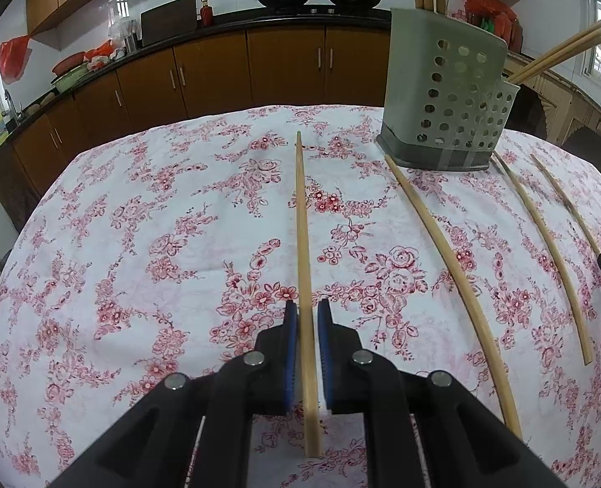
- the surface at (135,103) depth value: 106.8 cm.
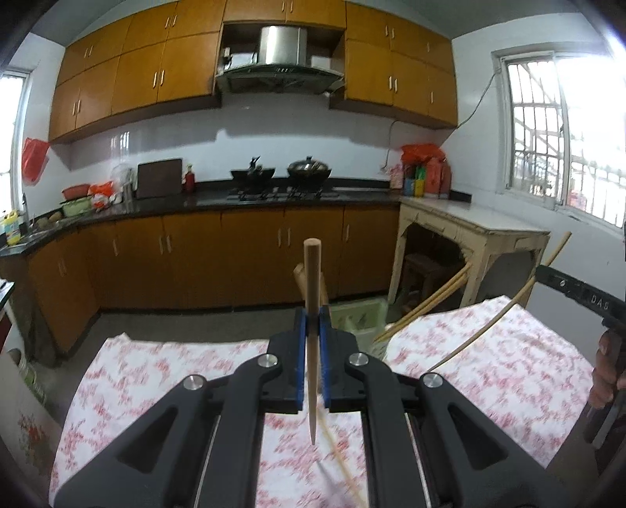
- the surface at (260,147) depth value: 174.7 cm.
